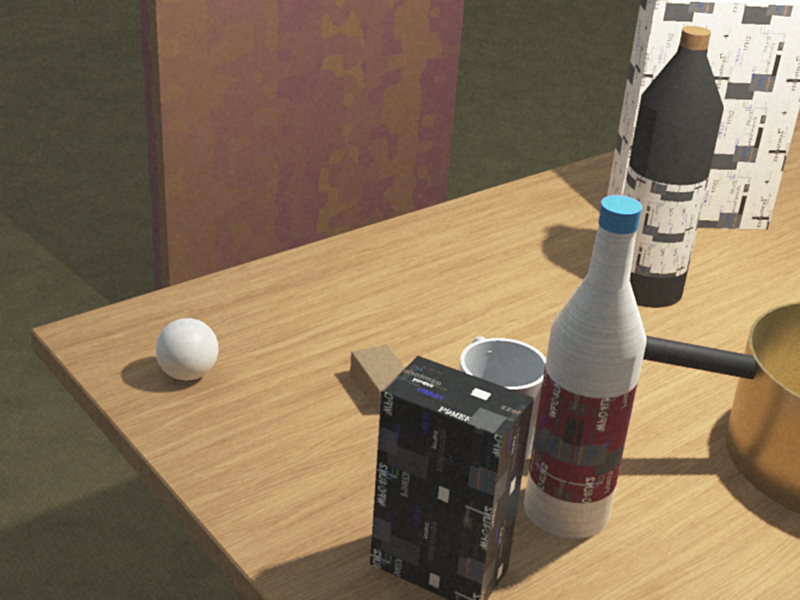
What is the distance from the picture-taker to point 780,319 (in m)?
1.130

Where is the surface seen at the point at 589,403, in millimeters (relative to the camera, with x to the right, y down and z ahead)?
(150, 82, 921)

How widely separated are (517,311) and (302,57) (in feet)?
3.314

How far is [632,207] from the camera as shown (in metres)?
0.867

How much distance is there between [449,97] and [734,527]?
5.089 feet

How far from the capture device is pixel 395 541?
0.927 m

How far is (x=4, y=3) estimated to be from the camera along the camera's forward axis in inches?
156.92

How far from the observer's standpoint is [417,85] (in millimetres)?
2357

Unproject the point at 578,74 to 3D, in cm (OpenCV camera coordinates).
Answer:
(57.4, -72.5, 374.3)

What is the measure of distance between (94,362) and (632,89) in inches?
28.34

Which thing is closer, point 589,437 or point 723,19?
point 589,437

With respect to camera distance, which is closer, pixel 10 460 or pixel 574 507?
pixel 574 507

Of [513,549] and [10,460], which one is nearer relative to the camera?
[513,549]

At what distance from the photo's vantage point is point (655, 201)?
1.261 meters

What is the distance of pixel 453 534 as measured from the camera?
89.1 cm

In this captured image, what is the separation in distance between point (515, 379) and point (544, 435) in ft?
0.508

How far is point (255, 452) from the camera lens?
1067 mm

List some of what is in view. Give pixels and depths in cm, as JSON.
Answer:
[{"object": "box", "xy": [448, 479], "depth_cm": 86.8}, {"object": "ball", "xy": [186, 349], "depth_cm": 111.7}]
